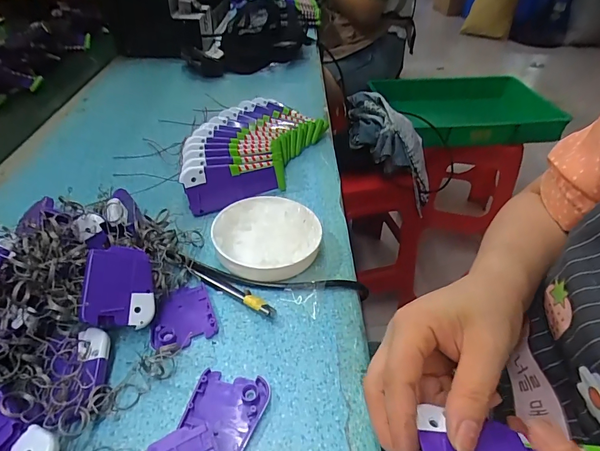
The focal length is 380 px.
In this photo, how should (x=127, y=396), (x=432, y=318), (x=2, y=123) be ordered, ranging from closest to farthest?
(x=432, y=318), (x=127, y=396), (x=2, y=123)

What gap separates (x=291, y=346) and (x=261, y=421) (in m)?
0.061

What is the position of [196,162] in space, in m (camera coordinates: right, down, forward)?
(-0.115, -0.070, 0.421)

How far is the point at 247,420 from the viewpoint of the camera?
265 millimetres

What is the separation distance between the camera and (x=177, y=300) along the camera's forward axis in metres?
0.339

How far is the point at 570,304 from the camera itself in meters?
0.253

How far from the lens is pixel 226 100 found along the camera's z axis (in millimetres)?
661

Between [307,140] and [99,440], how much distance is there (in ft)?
1.374

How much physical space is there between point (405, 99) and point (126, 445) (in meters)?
1.256

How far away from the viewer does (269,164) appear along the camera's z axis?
0.455m

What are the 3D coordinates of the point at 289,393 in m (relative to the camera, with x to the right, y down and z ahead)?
(-0.008, 0.125, 0.282)

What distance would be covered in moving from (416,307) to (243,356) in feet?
0.469

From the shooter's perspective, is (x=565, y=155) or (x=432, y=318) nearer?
(x=432, y=318)

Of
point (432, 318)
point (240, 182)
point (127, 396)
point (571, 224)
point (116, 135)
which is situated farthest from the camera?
point (116, 135)

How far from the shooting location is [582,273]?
255 mm

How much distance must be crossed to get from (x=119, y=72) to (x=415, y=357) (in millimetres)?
759

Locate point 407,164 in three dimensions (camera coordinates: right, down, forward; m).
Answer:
(0.264, -0.150, 0.930)

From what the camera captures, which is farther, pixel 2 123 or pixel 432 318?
pixel 2 123

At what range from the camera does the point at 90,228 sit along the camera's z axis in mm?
332

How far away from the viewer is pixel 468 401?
20.9cm

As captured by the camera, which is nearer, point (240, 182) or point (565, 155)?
point (565, 155)

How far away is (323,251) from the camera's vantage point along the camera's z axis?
1.275 ft

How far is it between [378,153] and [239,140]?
1.706ft
